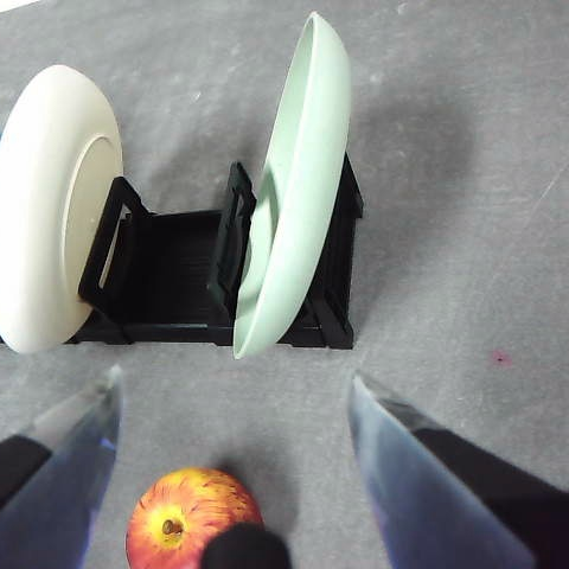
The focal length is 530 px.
Input: How far forward must the end effector still travel before its fingertips draw level with the rack at x=167, y=273? I need it in centimeters. Just the number. (Use "not visible" if it's out of view.)
Output: 30.5
Input: Find an apple. Give the pixel, then the depth in centimeters. (Use "not visible" if it's out of view.)
Output: x=192, y=519, 27.9 centimetres
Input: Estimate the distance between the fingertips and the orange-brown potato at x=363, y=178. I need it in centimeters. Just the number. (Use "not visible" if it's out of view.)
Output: not visible
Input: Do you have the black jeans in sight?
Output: no
